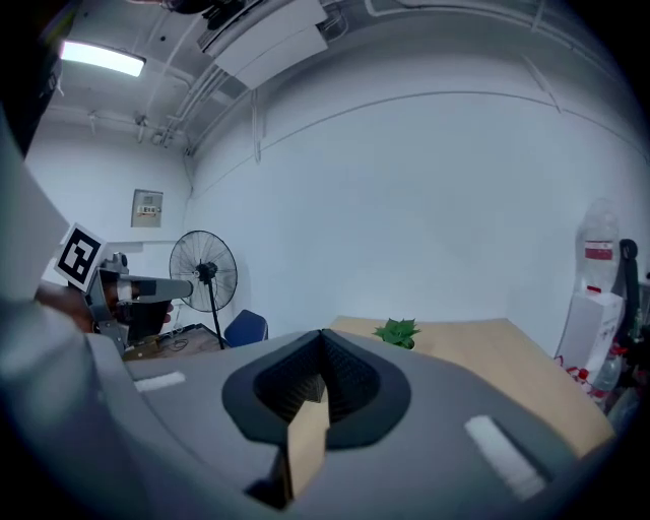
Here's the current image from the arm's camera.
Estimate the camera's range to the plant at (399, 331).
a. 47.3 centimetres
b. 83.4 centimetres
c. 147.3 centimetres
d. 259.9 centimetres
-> a. 47.3 centimetres
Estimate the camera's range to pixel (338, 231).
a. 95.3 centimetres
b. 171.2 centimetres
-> a. 95.3 centimetres
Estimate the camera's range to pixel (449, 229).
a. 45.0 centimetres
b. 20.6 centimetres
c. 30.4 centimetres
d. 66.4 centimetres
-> d. 66.4 centimetres
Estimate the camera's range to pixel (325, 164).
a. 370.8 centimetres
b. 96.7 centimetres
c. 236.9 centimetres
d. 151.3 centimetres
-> b. 96.7 centimetres
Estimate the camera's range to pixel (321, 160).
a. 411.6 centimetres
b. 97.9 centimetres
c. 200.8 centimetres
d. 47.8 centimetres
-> b. 97.9 centimetres
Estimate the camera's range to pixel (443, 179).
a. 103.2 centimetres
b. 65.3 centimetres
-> b. 65.3 centimetres
